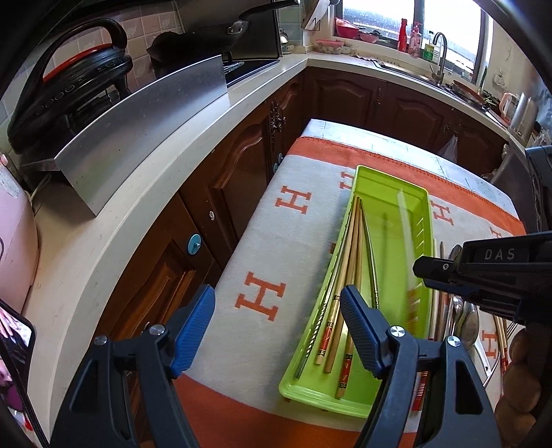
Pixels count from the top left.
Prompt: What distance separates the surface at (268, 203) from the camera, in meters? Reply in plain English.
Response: The distance between the lens and the surface at (268, 203) is 0.304 meters.

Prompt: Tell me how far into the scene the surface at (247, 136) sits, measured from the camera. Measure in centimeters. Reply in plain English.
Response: The camera is separated from the surface at (247, 136) by 44.5 centimeters.

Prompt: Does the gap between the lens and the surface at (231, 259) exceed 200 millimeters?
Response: Yes.

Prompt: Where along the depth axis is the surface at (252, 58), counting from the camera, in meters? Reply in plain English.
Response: From the lens, the surface at (252, 58) is about 0.644 meters away.

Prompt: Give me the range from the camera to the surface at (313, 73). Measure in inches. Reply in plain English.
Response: Looking through the camera, the surface at (313, 73) is about 27.7 inches away.

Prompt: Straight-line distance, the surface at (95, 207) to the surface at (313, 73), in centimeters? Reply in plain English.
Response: A string stretched from the surface at (95, 207) to the surface at (313, 73) would measure 91.9 centimeters.

